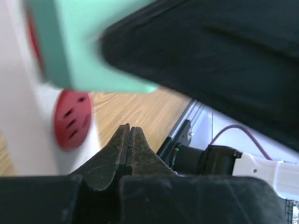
- pixel (14, 122) to the green plug located at (94, 35) depth separation: 30 millimetres
- the red outlet located at (71, 119) distance to camera: 120 millimetres
- measured depth of the strip located at (4, 74): 102 millimetres
- lens-to-pixel (251, 94) distance: 72 millimetres
- distance from camera to pixel (200, 69): 74 millimetres
- range to pixel (258, 20): 64 millimetres
